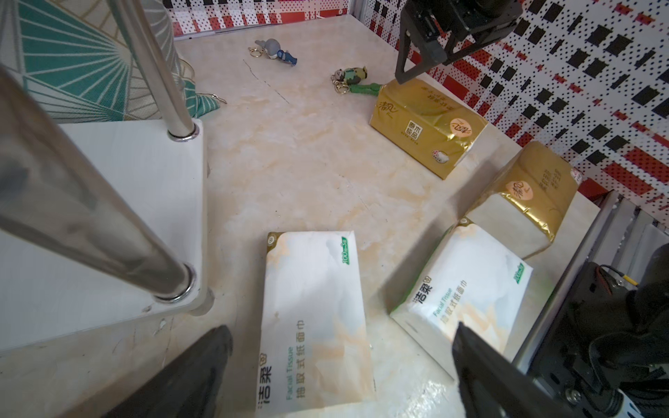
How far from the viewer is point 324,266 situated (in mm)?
213

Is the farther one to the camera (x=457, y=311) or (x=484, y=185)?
(x=484, y=185)

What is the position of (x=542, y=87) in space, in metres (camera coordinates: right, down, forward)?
(0.402, -0.219, 0.462)

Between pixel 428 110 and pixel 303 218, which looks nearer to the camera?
pixel 303 218

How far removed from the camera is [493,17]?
24.5 centimetres

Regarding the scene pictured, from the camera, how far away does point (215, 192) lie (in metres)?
0.300

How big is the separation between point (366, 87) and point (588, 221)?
444 mm

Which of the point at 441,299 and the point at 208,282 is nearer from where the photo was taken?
the point at 441,299

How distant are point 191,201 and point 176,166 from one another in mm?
44

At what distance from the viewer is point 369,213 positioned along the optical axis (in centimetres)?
32.2

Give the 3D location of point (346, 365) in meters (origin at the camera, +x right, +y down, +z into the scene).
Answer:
(0.007, 0.112, 0.177)

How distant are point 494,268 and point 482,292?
0.113 feet

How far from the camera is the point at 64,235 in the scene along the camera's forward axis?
91mm

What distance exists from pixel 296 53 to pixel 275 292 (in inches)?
19.03

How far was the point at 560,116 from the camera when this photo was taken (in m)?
0.460

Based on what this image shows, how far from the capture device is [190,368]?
2.98 inches

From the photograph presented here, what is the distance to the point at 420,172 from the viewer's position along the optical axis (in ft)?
1.251
